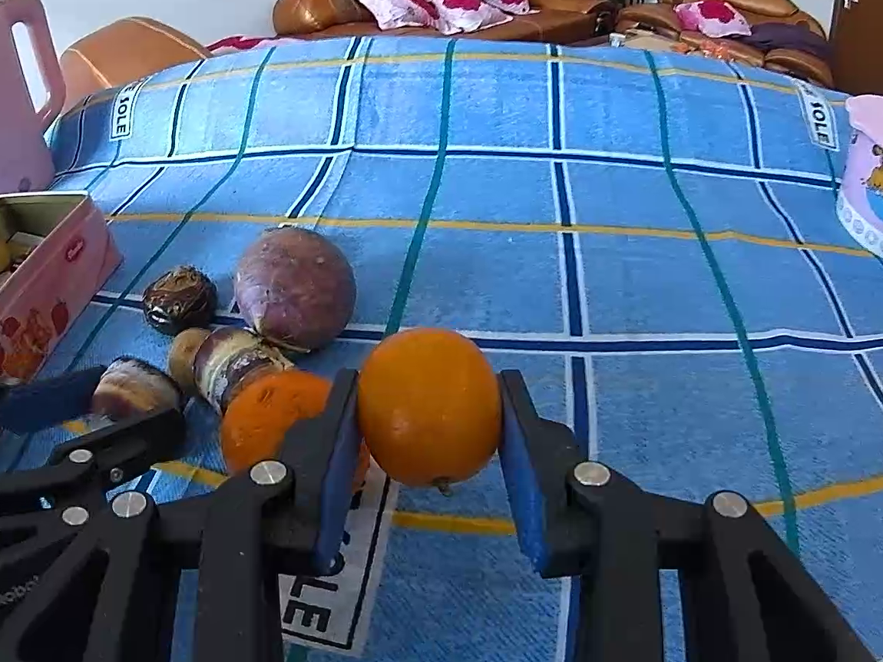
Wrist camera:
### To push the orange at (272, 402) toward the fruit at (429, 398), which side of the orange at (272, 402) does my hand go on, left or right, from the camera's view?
left

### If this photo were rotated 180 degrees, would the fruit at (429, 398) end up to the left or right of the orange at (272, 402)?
left

